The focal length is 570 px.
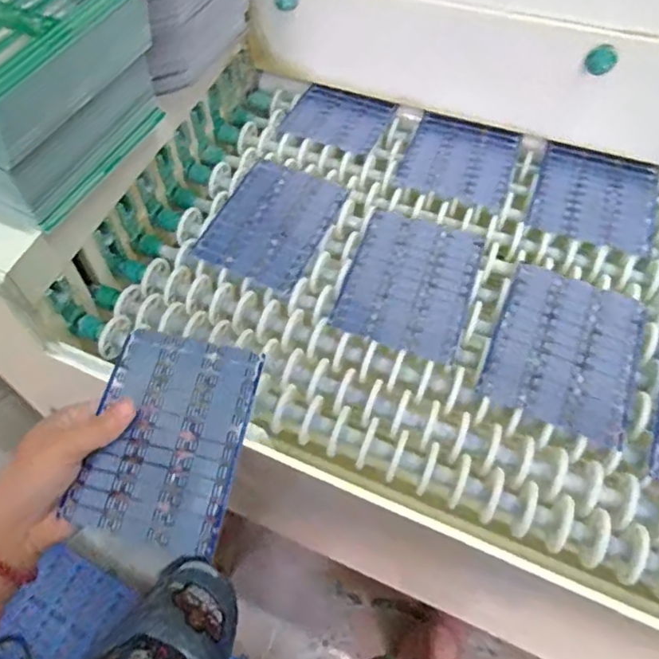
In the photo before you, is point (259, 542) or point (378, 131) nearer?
point (378, 131)

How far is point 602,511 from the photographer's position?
44.4 centimetres

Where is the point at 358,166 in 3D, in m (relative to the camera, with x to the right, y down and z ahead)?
(0.030, -0.177, 0.611)

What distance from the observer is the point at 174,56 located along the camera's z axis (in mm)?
480

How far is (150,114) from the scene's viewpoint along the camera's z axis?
18.82 inches

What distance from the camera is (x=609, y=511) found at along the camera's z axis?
447 mm

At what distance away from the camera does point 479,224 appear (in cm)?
57.7

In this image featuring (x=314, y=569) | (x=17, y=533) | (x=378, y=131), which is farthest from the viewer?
(x=314, y=569)

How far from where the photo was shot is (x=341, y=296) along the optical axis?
0.510 m

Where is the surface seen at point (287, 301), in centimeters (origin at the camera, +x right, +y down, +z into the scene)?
(-4.0, -2.6, 51.4)

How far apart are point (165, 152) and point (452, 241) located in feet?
0.975

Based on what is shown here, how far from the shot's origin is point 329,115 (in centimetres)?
64.0

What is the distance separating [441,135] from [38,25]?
416mm

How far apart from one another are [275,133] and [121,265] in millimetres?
233

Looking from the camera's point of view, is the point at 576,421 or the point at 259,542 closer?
the point at 576,421

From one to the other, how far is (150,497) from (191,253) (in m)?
0.248

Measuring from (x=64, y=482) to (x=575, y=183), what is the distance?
1.764ft

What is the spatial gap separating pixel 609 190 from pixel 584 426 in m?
0.261

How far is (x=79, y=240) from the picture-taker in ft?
1.526

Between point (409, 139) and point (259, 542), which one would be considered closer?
point (409, 139)

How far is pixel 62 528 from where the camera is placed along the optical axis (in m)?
0.370

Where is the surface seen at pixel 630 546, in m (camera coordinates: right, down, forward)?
(0.209, 0.151, 0.436)

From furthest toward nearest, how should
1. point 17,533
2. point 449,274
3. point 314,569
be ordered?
point 314,569
point 449,274
point 17,533
